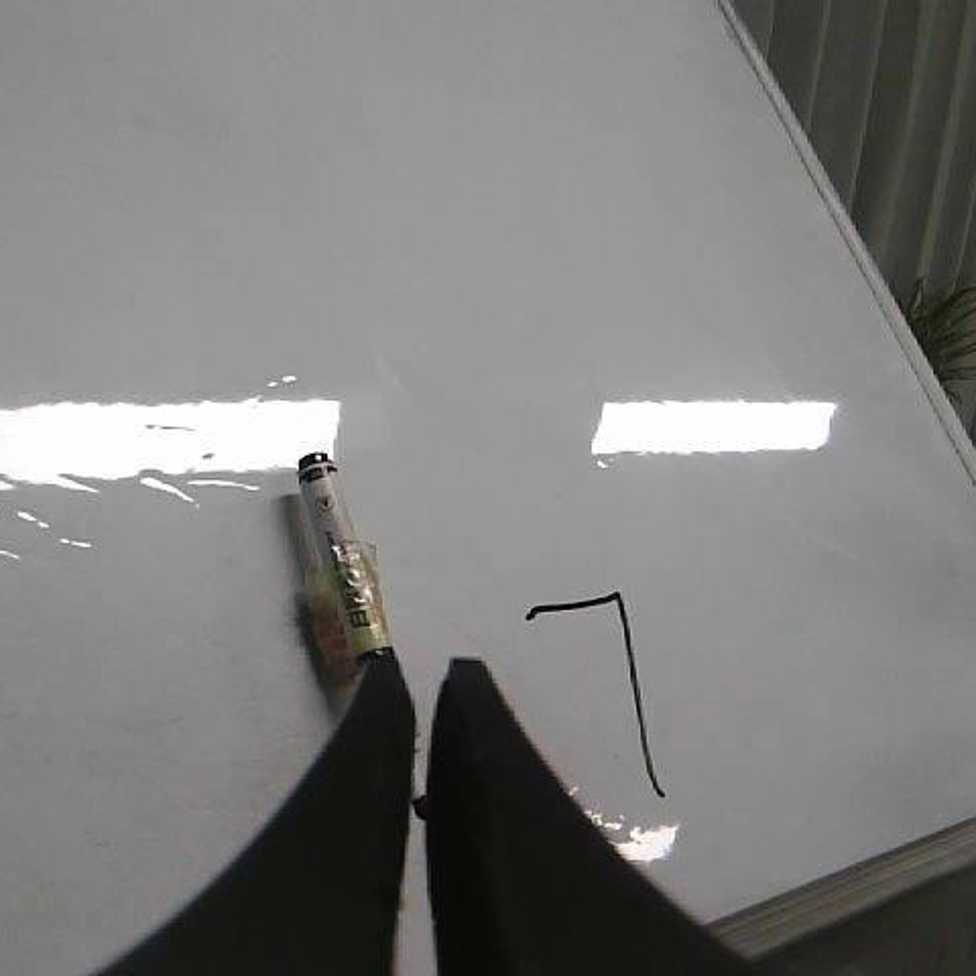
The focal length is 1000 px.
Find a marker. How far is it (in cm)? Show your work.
Position in the image: (342, 588)
Edge pixels: (318, 454), (357, 664)
Span in the image = sqrt((357 - 318)^2 + (664 - 454)^2) = 214 px
Real span: about 8.1 cm
Distance = focal length * real span / span in the image = 1000 * 8.1 / 214 = 37.9 cm
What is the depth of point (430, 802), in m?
0.107
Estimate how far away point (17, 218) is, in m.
0.388
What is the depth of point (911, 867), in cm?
46.0
